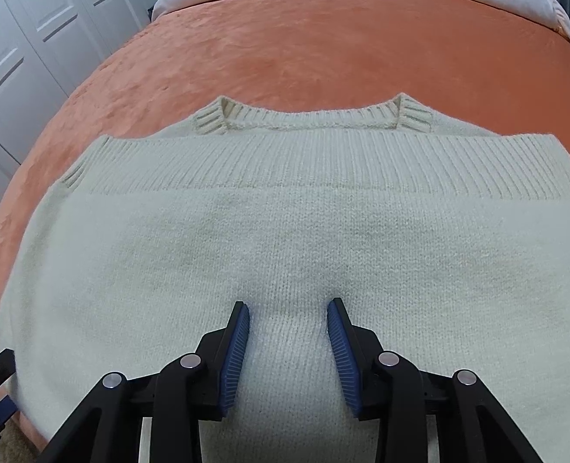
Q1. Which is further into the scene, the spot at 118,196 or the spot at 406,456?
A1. spot at 118,196

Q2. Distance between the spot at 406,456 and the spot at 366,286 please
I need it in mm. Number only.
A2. 83

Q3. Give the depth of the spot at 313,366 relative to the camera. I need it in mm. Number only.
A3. 100

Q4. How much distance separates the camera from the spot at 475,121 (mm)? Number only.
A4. 168

